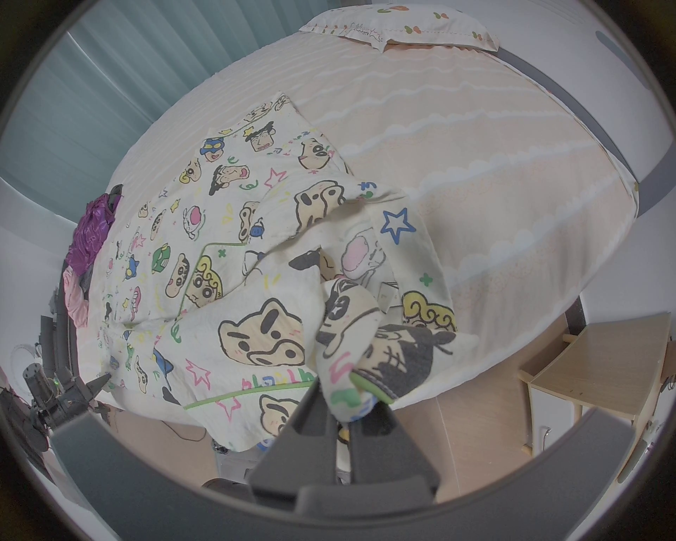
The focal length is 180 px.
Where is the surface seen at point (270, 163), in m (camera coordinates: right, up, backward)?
(-0.070, 0.112, -0.168)

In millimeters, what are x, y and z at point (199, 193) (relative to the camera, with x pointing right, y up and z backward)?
(-186, 104, -197)

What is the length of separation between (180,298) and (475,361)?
10.71 inches

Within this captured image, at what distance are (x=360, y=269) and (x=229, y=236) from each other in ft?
0.425

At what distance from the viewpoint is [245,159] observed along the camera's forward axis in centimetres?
18.8

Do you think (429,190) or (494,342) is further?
(429,190)

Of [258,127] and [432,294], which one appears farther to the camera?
[258,127]

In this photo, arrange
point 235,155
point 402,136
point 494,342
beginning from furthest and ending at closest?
point 235,155, point 402,136, point 494,342

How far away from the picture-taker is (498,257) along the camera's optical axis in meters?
0.113

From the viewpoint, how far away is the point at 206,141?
21.0cm

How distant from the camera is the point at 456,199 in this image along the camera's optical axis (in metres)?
0.128

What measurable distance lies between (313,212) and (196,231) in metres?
0.158

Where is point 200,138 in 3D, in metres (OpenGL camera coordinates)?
(-0.272, 0.263, -0.256)

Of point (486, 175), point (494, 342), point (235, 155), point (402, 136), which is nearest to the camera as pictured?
point (494, 342)

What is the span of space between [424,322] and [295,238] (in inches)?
4.25

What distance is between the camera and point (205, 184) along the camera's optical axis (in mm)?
198

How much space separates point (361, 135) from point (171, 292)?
0.269 meters

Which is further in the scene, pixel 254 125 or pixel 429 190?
pixel 254 125

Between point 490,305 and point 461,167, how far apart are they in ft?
0.400

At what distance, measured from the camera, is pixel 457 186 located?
0.130 meters

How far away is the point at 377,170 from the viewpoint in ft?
0.487

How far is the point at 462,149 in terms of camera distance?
0.447 ft

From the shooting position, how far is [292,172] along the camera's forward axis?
6.13 inches
